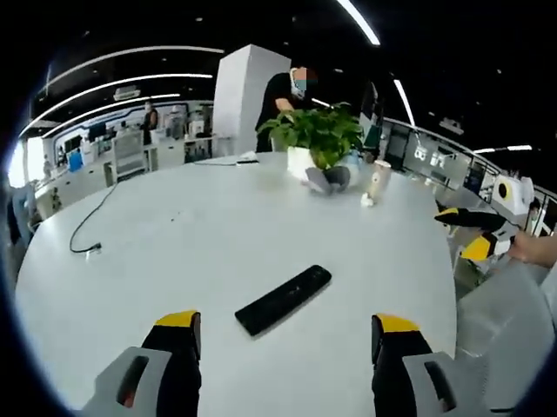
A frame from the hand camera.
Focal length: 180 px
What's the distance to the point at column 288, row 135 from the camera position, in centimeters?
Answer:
57
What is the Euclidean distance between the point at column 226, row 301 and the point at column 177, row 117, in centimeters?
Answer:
336
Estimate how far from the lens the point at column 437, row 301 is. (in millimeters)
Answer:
230
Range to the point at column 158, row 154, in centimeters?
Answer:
178
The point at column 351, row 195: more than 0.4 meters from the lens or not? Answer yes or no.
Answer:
yes
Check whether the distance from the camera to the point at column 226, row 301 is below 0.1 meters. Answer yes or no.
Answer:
no
